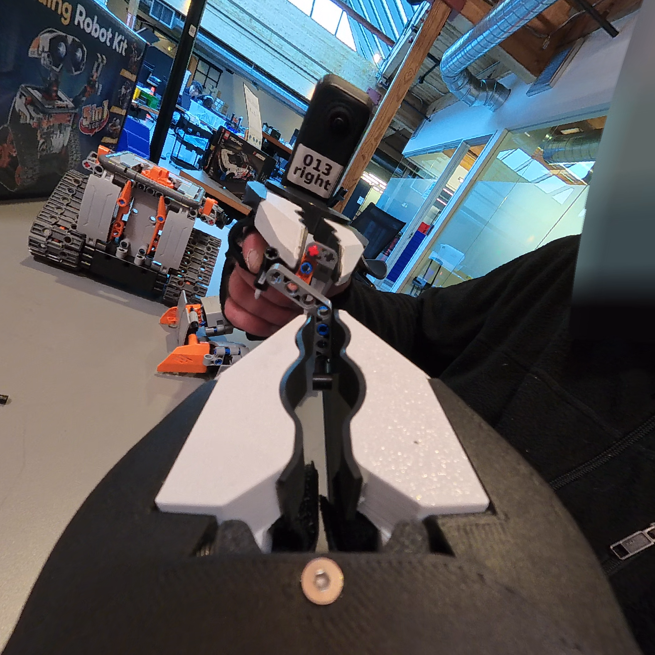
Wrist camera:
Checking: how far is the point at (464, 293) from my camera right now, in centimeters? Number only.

43.7

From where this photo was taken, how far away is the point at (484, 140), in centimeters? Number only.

447.8

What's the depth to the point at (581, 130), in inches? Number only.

141.7

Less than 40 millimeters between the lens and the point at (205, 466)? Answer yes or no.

No.

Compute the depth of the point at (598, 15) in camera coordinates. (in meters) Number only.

2.849

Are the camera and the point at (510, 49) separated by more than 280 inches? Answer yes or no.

No.

